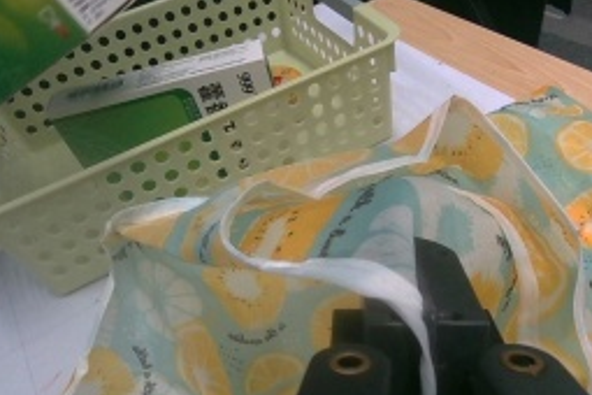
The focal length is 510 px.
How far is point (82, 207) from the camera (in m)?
0.296
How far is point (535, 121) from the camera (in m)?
0.351
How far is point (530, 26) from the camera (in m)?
1.445
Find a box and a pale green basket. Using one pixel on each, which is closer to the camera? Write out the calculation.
Box: at (112, 115), depth: about 31.4 cm
Pale green basket: at (35, 200), depth: about 27.8 cm
Depths: 27.8 < 31.4
Answer: pale green basket
